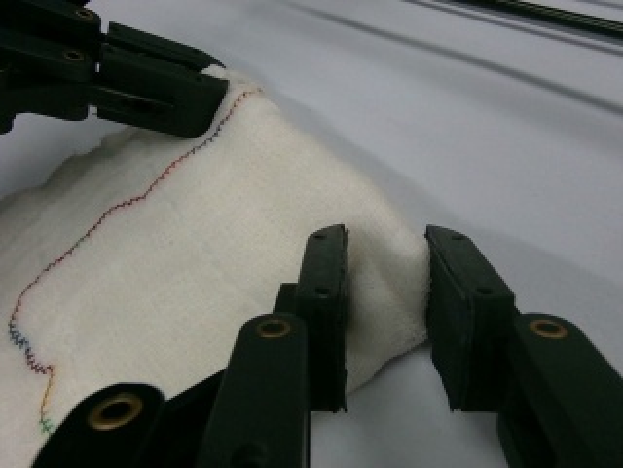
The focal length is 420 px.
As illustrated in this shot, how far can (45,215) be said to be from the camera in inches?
6.67

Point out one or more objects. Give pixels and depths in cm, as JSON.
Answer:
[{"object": "cloth", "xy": [182, 254], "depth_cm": 12.2}]

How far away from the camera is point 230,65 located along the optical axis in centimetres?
19.3

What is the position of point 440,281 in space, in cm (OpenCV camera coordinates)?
(2.5, 0.9, 8.0)

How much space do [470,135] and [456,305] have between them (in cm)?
7.6

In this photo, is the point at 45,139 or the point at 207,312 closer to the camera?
the point at 207,312

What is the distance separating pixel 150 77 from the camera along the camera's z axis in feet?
0.465

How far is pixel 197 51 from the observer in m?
0.163

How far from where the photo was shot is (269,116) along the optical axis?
146 millimetres

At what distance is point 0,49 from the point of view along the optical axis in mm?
118

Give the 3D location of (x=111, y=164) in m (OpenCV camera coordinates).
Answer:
(-0.075, -0.026, 0.168)

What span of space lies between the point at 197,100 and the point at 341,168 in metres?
0.068

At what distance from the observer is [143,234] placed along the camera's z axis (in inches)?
5.42

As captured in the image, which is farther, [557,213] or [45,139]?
[45,139]

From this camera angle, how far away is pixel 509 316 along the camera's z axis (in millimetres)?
66

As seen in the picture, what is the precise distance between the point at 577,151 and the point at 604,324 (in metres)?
0.050

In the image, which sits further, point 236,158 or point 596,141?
point 236,158

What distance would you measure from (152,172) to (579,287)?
0.460ft
